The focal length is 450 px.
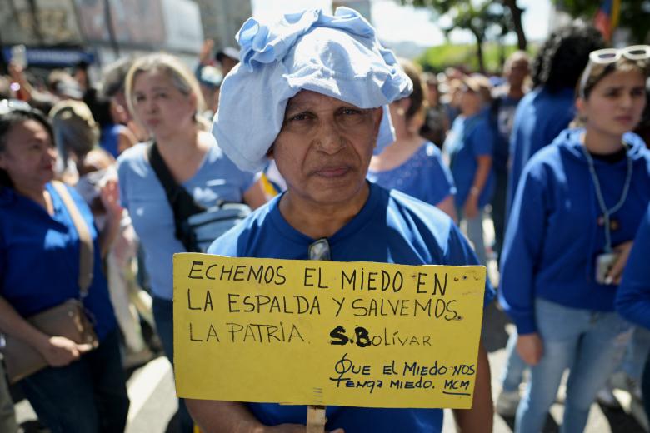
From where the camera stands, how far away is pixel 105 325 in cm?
219

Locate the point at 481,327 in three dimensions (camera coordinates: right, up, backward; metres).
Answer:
(0.36, -0.26, -1.04)

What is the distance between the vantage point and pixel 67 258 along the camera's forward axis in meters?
2.00

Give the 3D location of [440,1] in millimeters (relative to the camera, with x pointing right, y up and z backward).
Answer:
(4406, 8223, -17250)

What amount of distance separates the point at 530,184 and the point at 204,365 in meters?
1.50

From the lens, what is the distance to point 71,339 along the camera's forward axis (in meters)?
1.95

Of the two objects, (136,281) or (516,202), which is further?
(136,281)

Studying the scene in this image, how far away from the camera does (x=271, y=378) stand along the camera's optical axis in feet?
3.49

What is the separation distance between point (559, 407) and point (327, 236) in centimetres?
239

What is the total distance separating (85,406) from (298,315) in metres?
1.55

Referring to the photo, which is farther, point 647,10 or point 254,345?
point 647,10

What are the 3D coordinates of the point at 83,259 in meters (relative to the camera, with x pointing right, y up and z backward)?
(-1.11, -0.20, -2.08)

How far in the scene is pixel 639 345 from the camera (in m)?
2.52

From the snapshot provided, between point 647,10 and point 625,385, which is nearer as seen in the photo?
point 625,385

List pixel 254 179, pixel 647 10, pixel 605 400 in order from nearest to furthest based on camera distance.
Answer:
pixel 254 179 < pixel 605 400 < pixel 647 10

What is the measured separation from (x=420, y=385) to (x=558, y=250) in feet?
3.81

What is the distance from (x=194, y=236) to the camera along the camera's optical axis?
6.57 feet

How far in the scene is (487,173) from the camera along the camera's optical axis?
4250 mm

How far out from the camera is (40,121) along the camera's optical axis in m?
2.06

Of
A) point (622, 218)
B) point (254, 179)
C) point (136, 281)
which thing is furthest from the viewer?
point (136, 281)

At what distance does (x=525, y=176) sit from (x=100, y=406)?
226 centimetres

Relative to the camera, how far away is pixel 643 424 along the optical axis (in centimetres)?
260

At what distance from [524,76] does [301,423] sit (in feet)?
14.0
